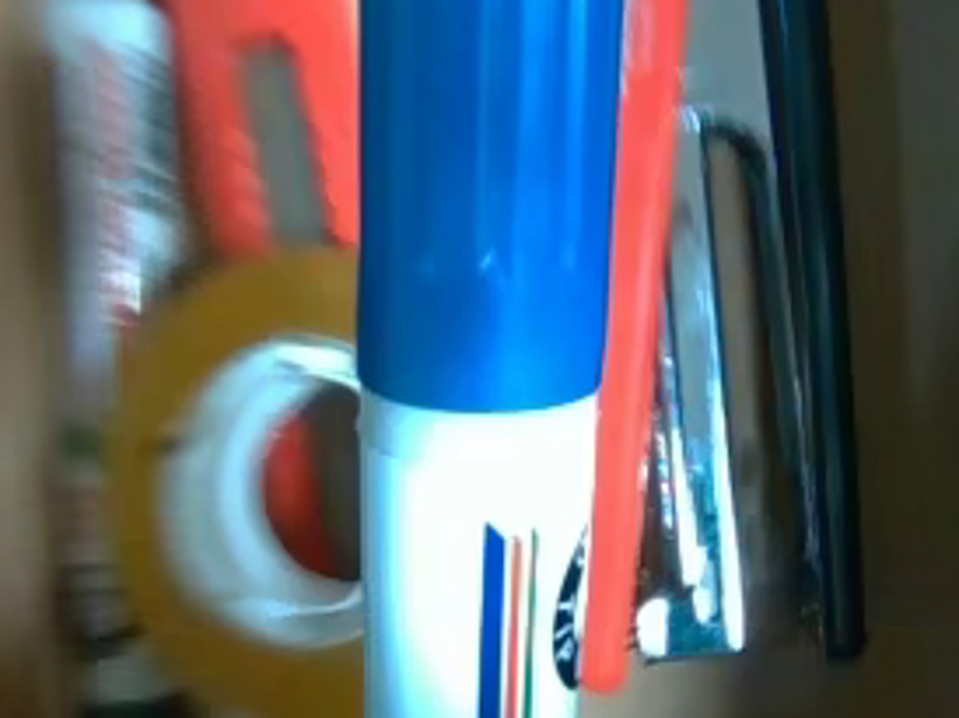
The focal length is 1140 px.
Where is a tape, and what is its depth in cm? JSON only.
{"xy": [250, 625], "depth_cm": 13.4}
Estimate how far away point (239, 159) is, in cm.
14.9
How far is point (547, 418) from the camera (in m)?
0.066
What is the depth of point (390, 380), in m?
0.067
